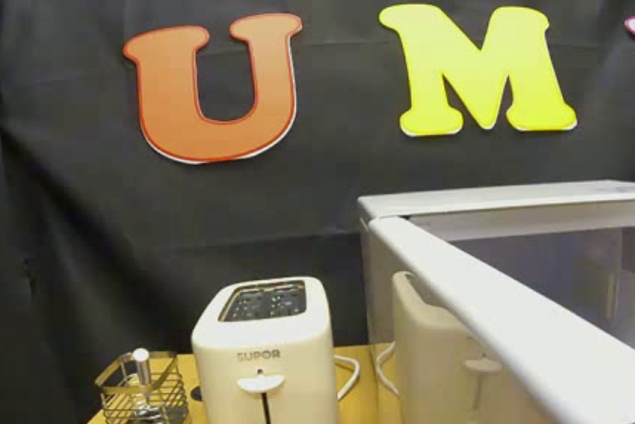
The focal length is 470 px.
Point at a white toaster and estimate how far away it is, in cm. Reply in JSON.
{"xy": [265, 338], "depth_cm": 35.9}
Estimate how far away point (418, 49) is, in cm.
68.8
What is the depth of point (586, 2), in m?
0.638
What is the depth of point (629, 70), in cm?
64.3
